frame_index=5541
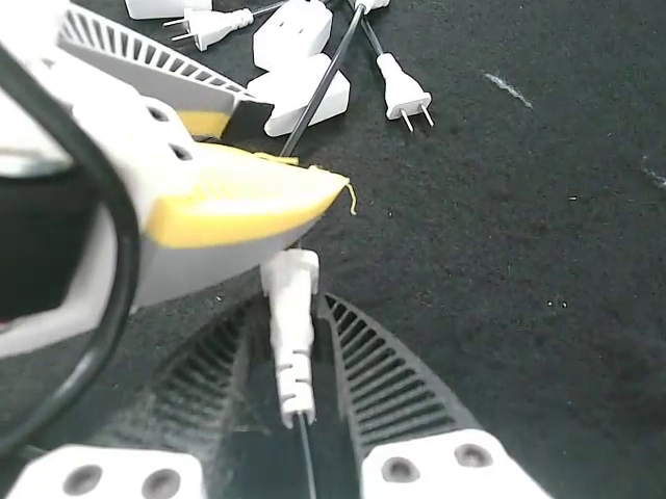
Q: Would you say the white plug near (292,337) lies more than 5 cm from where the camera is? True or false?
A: true
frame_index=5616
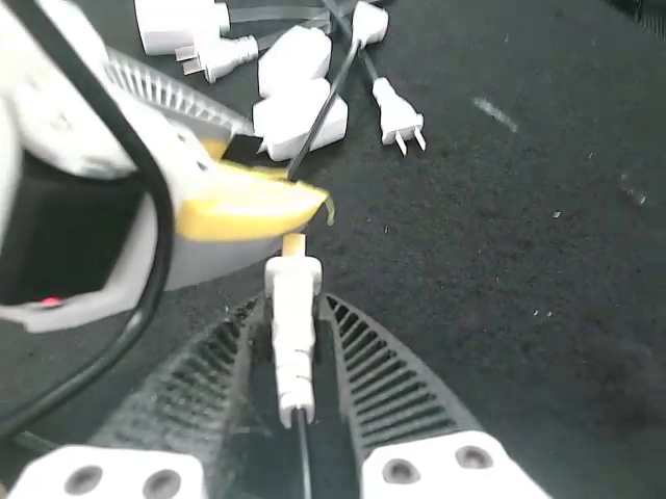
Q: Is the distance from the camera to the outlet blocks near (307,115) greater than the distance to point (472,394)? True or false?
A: true
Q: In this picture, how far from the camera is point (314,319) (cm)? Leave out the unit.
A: 12.1
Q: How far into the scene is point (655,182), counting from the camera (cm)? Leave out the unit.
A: 28.2
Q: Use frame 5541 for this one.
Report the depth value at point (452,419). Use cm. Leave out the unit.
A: 8.4
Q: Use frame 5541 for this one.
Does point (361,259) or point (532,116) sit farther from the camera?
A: point (532,116)
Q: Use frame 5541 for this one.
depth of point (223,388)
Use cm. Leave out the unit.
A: 9.1
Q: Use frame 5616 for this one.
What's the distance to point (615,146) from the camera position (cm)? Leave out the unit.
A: 29.4
